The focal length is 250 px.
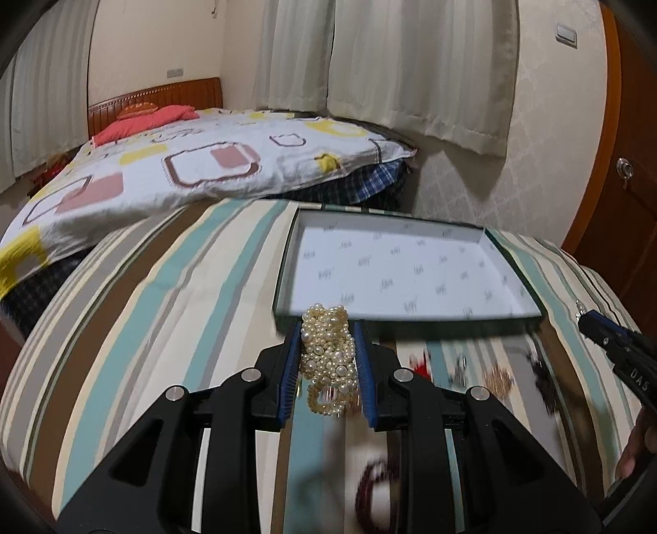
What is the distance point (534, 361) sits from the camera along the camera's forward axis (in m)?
0.212

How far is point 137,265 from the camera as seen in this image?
295 millimetres

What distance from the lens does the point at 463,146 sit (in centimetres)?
73.8

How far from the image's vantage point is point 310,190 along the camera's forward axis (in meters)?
0.754

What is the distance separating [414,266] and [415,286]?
0.042 m

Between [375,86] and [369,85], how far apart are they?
0.040m

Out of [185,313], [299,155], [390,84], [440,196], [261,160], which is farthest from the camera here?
[440,196]

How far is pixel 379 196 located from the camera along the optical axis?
89.7 centimetres

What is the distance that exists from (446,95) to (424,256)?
77.4cm

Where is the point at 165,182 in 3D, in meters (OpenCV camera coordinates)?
(-0.384, -0.194, 0.483)

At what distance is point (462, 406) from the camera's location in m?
0.060

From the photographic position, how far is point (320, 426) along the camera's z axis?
0.556 ft

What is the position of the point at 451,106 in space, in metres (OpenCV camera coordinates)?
(0.455, -0.586, 0.720)

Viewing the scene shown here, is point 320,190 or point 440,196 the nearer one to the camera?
point 320,190

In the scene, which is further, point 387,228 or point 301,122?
point 301,122

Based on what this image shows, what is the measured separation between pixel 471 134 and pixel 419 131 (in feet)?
0.759

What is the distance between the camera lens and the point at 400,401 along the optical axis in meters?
0.066
